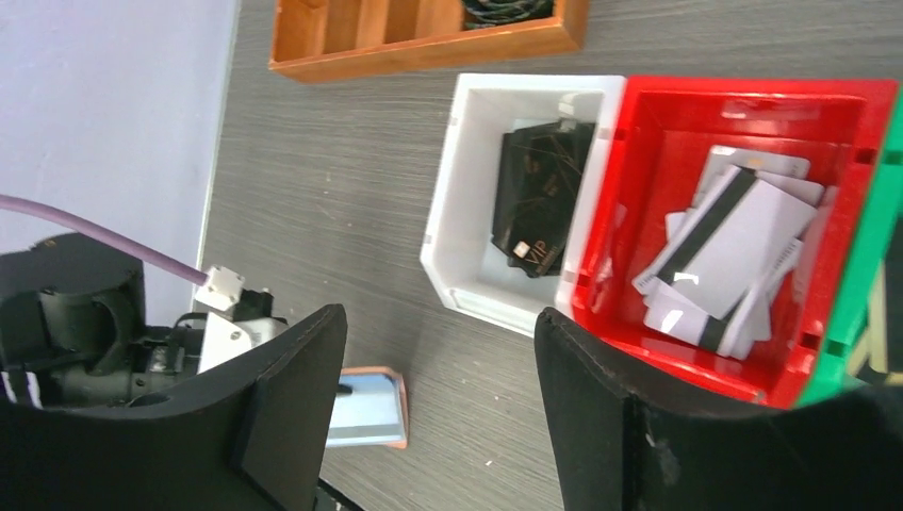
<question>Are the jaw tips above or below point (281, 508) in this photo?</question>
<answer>above</answer>
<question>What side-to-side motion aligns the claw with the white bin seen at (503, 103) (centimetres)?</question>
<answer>4.7 cm right</answer>
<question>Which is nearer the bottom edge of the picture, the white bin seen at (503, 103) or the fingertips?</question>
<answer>the fingertips</answer>
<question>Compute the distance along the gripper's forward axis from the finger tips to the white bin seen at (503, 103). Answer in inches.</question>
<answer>9.2 in</answer>
